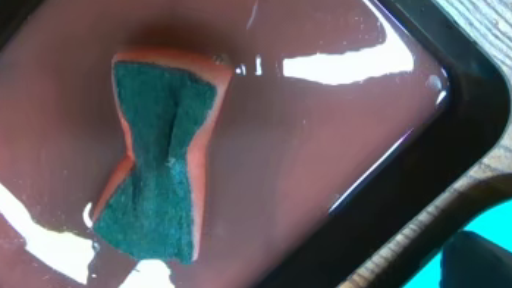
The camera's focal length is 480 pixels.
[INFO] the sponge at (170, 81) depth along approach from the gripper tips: 0.11 m
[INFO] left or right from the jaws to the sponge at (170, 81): Left
